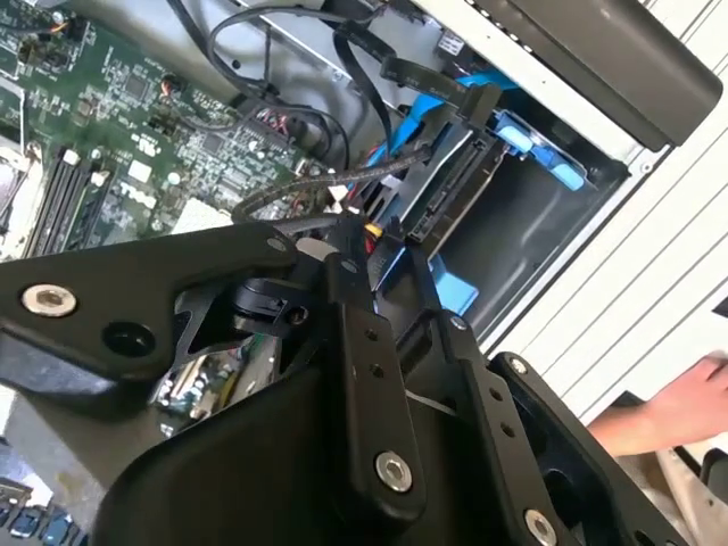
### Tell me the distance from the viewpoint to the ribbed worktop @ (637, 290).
It's 406 mm away.

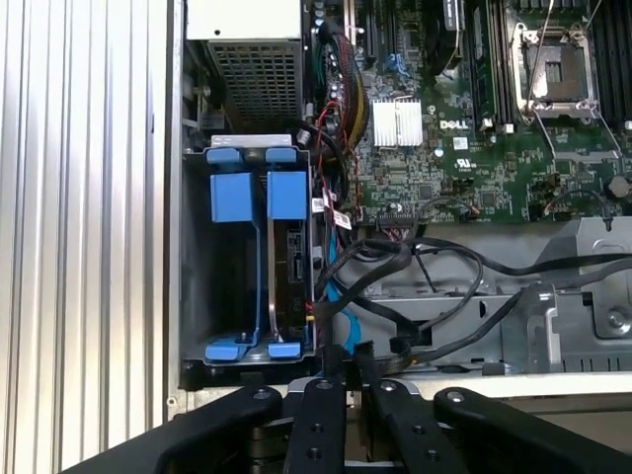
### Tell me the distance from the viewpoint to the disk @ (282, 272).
It's 213 mm away.

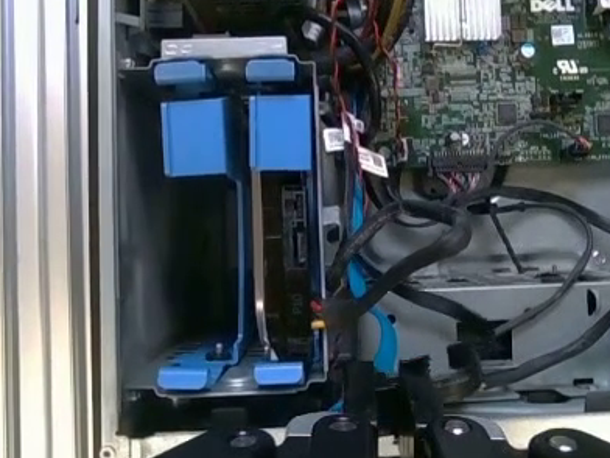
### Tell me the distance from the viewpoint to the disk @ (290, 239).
It's 218 mm away.

